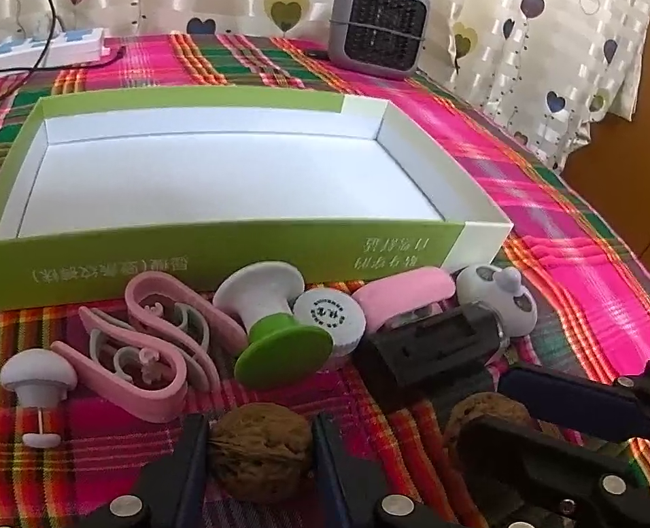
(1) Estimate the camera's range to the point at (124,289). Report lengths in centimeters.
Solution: Roughly 14.5 cm.
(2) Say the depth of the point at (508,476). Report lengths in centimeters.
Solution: Roughly 10.1 cm.
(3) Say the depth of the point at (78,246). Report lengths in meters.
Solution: Roughly 0.124 m.
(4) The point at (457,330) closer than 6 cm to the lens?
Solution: Nope.
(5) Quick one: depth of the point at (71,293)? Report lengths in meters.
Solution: Roughly 0.136 m.
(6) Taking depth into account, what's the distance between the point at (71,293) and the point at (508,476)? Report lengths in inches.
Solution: Roughly 6.3 in.
